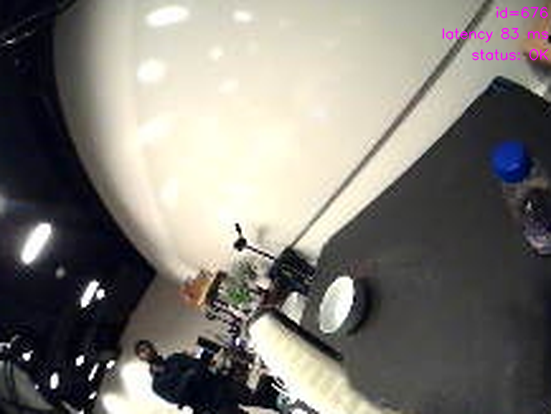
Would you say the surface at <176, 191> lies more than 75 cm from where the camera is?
yes
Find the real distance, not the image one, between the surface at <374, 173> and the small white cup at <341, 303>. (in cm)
51.2 cm
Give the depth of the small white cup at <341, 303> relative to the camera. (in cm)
58.5 cm
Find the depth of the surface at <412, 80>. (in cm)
43.0 cm
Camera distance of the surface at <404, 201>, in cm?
54.4 cm
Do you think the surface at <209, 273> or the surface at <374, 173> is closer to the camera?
the surface at <374, 173>
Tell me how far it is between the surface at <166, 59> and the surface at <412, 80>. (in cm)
98.5 cm
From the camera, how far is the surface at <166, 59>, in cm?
68.2 cm
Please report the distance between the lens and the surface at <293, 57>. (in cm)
53.8 cm
